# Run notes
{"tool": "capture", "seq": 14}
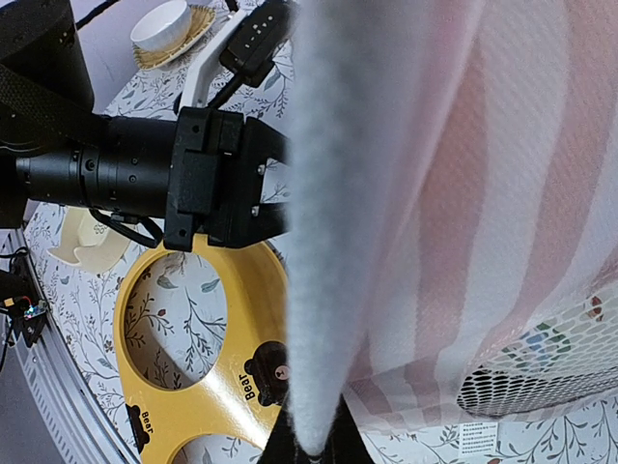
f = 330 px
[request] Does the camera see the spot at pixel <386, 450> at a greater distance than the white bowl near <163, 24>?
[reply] No.
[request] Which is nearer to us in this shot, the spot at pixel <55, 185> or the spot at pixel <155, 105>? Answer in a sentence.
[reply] Out of the spot at pixel <55, 185> and the spot at pixel <155, 105>, closest to the camera is the spot at pixel <55, 185>.
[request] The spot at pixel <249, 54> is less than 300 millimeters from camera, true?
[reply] Yes.
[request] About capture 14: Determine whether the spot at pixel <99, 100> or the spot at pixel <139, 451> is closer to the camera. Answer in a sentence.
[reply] Out of the spot at pixel <99, 100> and the spot at pixel <139, 451>, closest to the camera is the spot at pixel <139, 451>.
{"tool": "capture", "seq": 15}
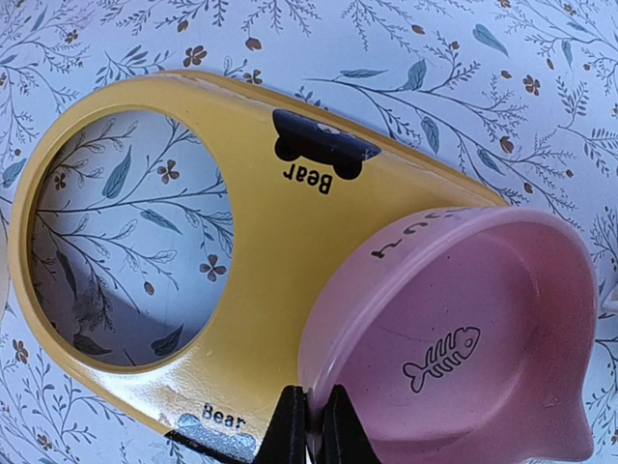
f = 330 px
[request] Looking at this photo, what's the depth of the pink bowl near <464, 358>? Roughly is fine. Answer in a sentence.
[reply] Measured from the camera, the pink bowl near <464, 358> is 125 millimeters away.
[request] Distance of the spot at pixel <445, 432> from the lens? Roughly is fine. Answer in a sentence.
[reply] Along the camera's viewing axis, the spot at pixel <445, 432> is 123 millimeters out.
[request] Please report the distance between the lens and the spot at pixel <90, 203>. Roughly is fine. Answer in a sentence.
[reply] The depth at the spot at pixel <90, 203> is 177 millimeters.
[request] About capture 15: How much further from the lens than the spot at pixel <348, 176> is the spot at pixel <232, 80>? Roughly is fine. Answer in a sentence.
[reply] Seen from the camera, the spot at pixel <232, 80> lies further off than the spot at pixel <348, 176> by about 47 millimeters.
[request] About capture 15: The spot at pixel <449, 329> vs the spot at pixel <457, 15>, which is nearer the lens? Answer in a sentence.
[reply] Looking at the spot at pixel <449, 329> and the spot at pixel <457, 15>, the camera sits closer to the spot at pixel <449, 329>.
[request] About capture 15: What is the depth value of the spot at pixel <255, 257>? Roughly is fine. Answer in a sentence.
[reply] The camera is separated from the spot at pixel <255, 257> by 132 millimeters.
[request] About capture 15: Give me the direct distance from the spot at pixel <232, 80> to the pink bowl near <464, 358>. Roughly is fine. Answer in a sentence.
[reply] distance from the spot at pixel <232, 80> to the pink bowl near <464, 358> is roughly 193 millimeters
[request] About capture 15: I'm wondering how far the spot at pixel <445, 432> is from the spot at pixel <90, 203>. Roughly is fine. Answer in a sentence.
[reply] The distance of the spot at pixel <90, 203> from the spot at pixel <445, 432> is about 236 millimeters.
